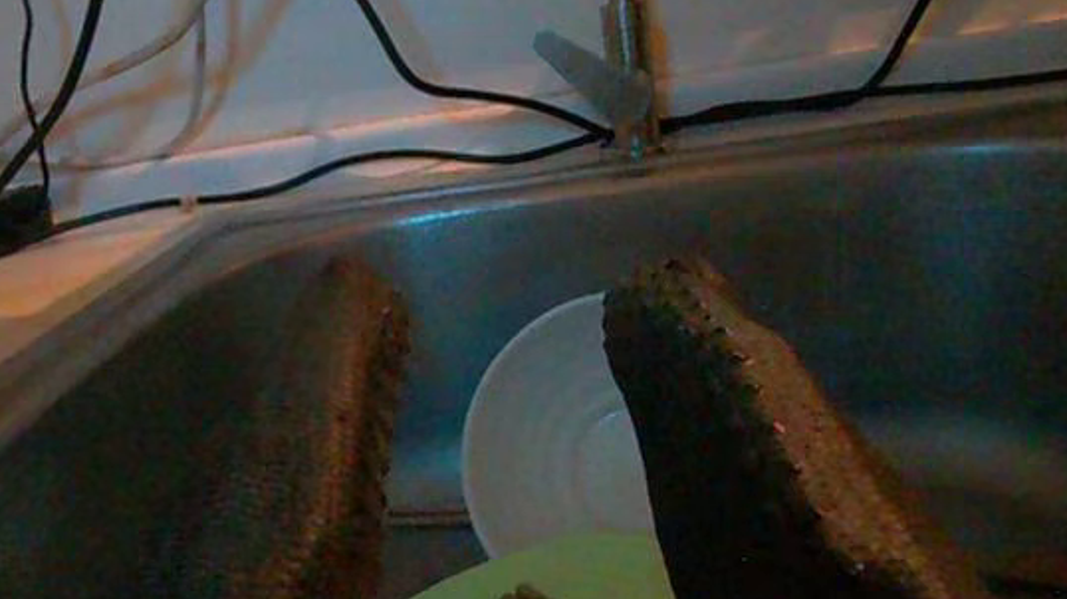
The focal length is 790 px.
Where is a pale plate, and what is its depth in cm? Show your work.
Position in the image: (550, 459)
Endpoints: (520, 333), (565, 532)
Apparent size = √((565 − 520)² + (532 − 333)²) = 204 px
Physical size ≈ 10.6 cm
Depth = focal length × physical size ÷ apparent size = 790 × 10.6 ÷ 204 = 41.0 cm
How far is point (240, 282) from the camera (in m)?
0.43
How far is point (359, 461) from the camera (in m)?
0.07
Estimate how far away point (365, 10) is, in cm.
45.1
